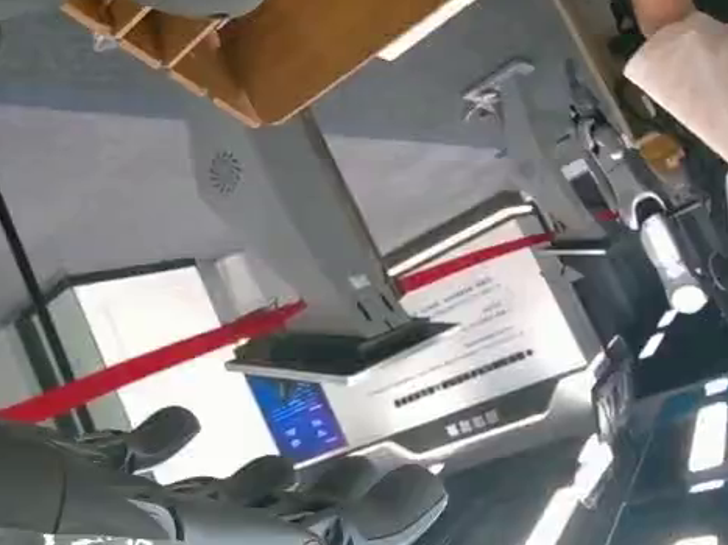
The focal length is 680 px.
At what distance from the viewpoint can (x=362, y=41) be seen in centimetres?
30.1

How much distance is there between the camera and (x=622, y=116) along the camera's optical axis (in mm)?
2275

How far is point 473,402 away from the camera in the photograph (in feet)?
24.845

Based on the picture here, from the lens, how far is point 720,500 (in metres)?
4.075

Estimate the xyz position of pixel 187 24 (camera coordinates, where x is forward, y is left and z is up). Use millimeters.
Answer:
(275, 73, 102)

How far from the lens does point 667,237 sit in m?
2.036

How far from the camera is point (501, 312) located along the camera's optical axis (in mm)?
7489

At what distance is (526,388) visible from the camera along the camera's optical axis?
7.411 meters

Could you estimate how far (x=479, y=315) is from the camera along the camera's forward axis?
757.1 centimetres

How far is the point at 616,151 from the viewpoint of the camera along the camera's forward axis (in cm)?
208.7
